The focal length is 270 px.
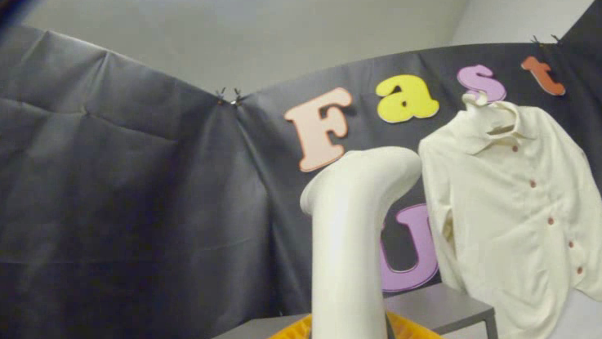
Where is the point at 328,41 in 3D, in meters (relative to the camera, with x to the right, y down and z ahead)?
(0.176, -1.260, 2.037)

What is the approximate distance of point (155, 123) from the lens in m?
0.72

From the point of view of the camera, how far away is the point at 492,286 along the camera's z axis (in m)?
0.34

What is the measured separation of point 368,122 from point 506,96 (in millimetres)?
607

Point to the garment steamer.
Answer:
(348, 289)

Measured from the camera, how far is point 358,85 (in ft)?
3.43

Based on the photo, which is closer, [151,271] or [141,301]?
[141,301]

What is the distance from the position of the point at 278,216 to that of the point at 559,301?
846mm

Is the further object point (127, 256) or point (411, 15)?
point (411, 15)

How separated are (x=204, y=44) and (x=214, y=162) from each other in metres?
1.56

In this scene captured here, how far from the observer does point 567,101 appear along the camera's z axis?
0.71 meters

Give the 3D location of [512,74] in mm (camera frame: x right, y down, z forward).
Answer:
(903, -543, 857)

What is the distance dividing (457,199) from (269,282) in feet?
2.00

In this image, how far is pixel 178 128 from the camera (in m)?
0.81

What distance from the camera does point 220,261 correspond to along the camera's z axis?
690 millimetres

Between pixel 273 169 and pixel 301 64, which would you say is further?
pixel 301 64

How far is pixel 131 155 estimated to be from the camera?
0.60 metres

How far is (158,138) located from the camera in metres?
0.71
